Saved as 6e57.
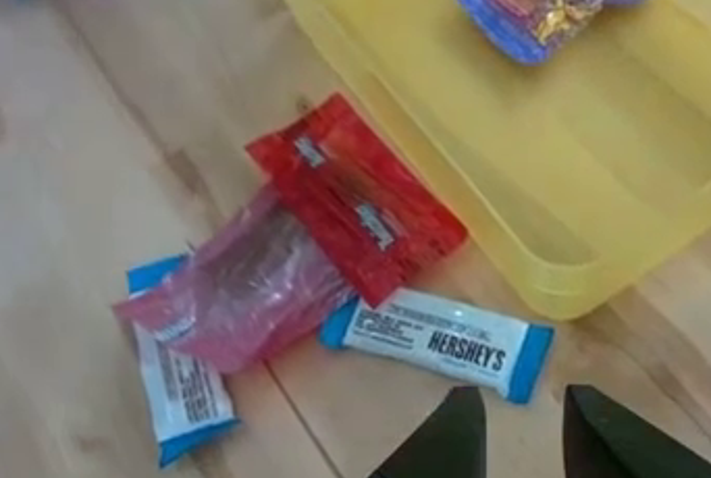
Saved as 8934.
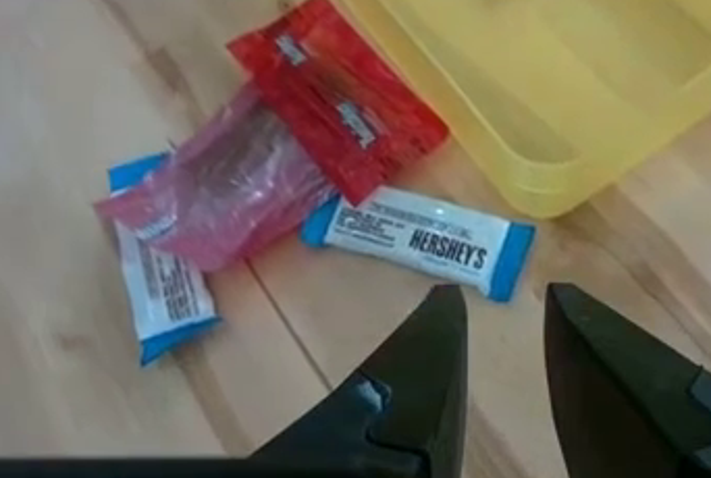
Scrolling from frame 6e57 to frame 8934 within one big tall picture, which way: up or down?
down
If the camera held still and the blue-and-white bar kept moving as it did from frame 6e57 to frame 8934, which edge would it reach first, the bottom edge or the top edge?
the top edge
